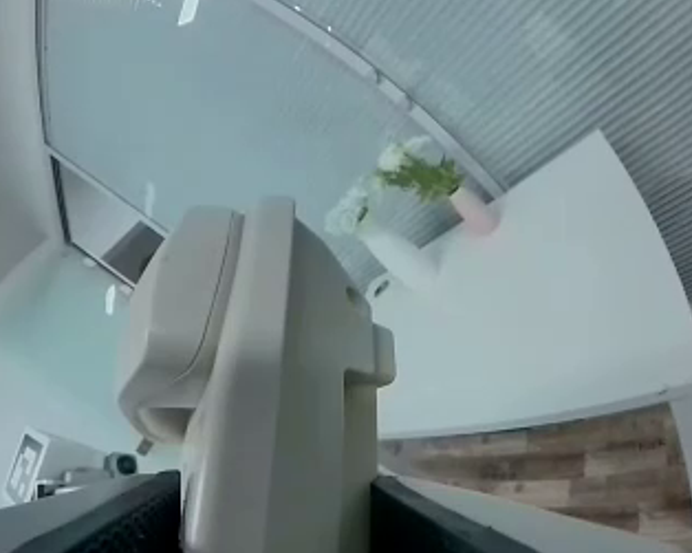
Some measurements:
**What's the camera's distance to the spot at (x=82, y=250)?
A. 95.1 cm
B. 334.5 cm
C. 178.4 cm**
C

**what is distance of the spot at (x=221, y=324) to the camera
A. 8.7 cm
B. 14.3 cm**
A

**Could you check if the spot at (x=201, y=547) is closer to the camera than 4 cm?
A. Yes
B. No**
B

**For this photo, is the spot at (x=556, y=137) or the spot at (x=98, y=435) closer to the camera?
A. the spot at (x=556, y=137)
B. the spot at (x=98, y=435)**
A

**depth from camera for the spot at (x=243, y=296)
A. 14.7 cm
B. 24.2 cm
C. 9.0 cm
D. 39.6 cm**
C

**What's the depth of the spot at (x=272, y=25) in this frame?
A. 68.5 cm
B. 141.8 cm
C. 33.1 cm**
A

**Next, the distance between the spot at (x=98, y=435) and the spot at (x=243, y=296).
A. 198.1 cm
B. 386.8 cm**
A

